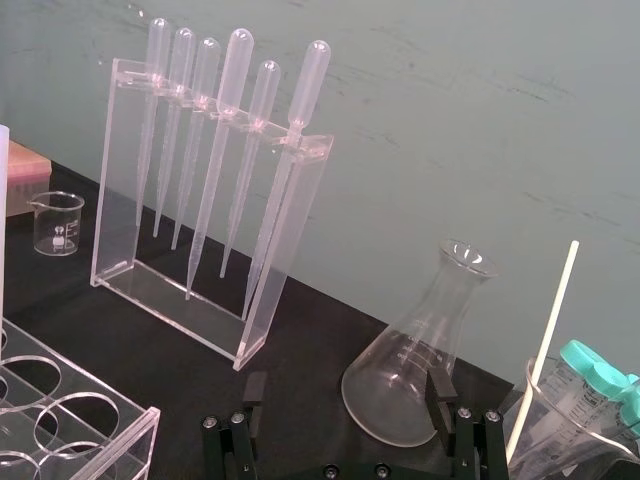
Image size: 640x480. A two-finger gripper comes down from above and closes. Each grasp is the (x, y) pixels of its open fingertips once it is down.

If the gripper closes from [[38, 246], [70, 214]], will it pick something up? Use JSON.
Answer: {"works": true}

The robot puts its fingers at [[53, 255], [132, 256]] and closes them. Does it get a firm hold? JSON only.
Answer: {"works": false, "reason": "misses"}

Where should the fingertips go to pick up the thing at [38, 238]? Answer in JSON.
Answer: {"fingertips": [[15, 228], [94, 230]]}

